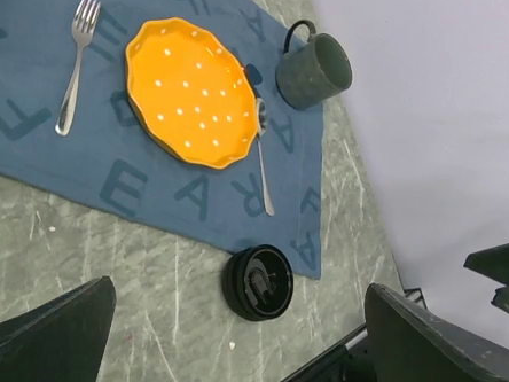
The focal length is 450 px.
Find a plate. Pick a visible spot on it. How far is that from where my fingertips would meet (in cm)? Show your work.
Where the fingertips would meet: pixel (237, 291), depth ≈ 14.9 cm
Plate: pixel (192, 96), depth ≈ 56.9 cm
Ahead = object depth - fingertip depth = 56.9 - 14.9 = 42.0 cm
Right of the fingertips ≈ -7.4 cm
Down from the fingertips ≈ -19.7 cm
Straight-line distance = sqrt(ahead^2 + right^2 + down^2) = sqrt(42.0^2 + (-7.4)^2 + (-19.7)^2) = 47.0 cm
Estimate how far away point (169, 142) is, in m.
0.522
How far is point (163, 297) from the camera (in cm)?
49.2
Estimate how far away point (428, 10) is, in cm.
74.4
